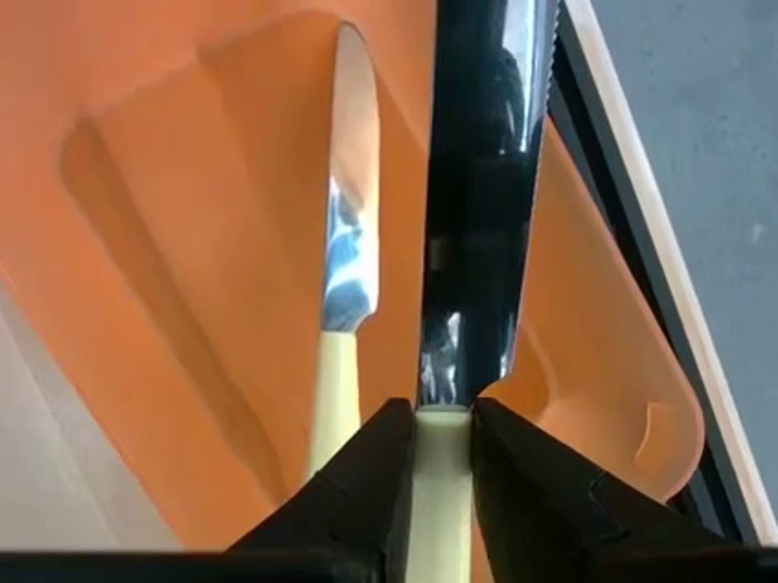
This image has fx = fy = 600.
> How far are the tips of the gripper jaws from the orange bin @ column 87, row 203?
I'd put it at 145 millimeters.
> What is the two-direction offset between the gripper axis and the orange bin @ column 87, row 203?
Shift 107 millimeters left and 27 millimeters up.
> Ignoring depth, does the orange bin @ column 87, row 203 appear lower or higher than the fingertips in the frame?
In the frame, the orange bin @ column 87, row 203 appears higher than the fingertips.
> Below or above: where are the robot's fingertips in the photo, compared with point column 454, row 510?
The robot's fingertips appear above point column 454, row 510 in the photo.
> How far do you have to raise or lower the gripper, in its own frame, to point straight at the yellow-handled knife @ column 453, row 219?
Should be 38 millimeters up.
